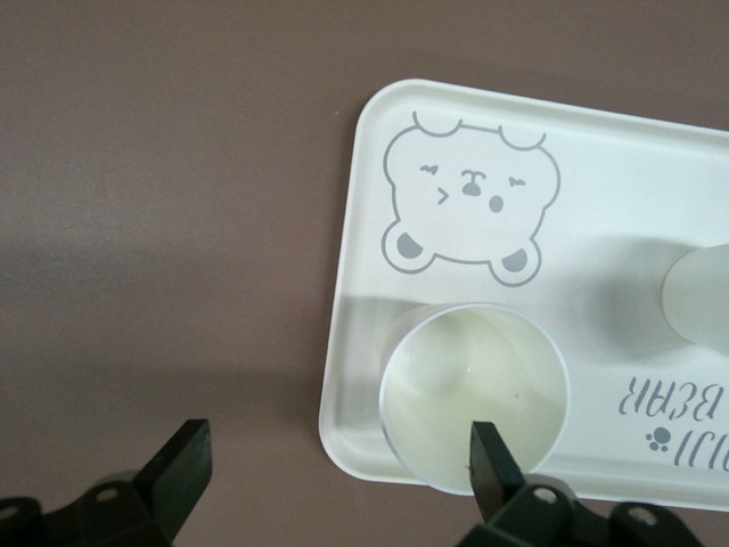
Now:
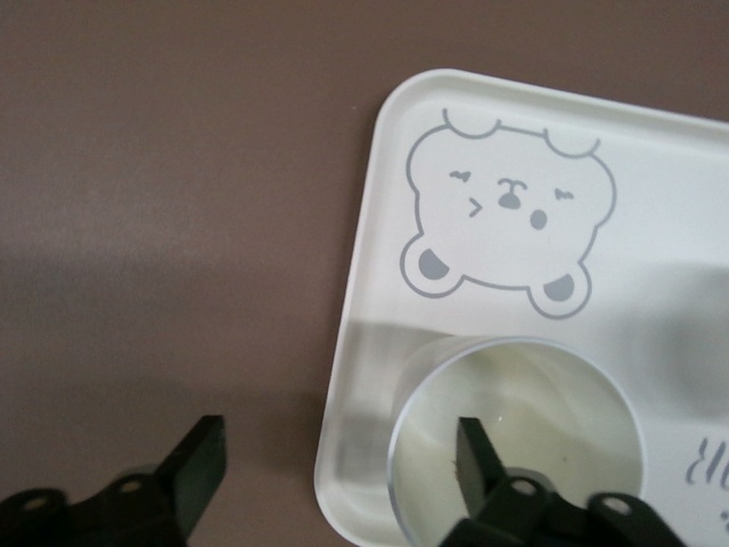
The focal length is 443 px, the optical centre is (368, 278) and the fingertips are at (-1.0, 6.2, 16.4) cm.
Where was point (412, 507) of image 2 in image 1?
[403, 442]
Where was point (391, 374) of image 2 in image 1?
[378, 339]
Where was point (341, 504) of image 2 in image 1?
[342, 447]
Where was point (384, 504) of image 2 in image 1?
[379, 444]
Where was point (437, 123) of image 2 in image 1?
[409, 124]
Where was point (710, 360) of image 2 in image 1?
[637, 314]
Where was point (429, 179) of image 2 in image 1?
[404, 173]
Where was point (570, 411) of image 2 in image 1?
[521, 361]
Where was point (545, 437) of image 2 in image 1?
[501, 379]
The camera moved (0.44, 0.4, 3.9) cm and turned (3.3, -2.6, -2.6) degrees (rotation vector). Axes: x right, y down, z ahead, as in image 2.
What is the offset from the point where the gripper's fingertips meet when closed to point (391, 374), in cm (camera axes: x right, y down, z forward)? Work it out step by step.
In image 1: (378, 339)
Lens distortion: small
Without the rotation = (378, 339) rotated by (-3.3, 2.6, 2.6) degrees = (395, 366)
Disparity in y = 366 - 374 = -8 px, too small to triangulate
Depth ~ 20.8 cm
Right of the camera = (x - centre x) * depth / focal length = (391 - 368) * 20.8 / 443 = 1.1 cm
Down from the camera = (y - centre y) * depth / focal length = (374 - 278) * 20.8 / 443 = 4.5 cm
Offset = (right, down, depth) - fingertips = (1.1, 4.5, 20.8) - (-1.0, 6.2, 16.4) = (2.1, -1.7, 4.4) cm
Would closing now pinch that exact spot? no
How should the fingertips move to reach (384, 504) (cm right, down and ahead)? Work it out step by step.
In image 1: (379, 444)
Lens distortion: small
Without the rotation = (379, 444) rotated by (-3.3, 2.6, 2.6) degrees = (391, 475)
Disparity in y = 475 - 504 = -29 px
Pixels from centre = 475 - 278 = 197 px
Depth = (focal length * move down - pixels from centre * move ahead) / disparity = (443 * 0.4 - 197 * 3.9) / (-29) = (177.2 - 768.3) / (-29) = -591.1 / (-29) = 20.4 cm
Right of the camera = (x - centre x) * depth / focal length = (384 - 368) * 20.4 / 443 = 0.7 cm
Down from the camera = (y - centre y) * depth / focal length = (504 - 278) * 20.4 / 443 = 10.4 cm
Offset = (right, down, depth) - fingertips = (0.7, 10.4, 20.4) - (-1.0, 6.2, 16.4) = (1.7, 4.2, 4.0) cm
Would closing now pinch that exact spot? no
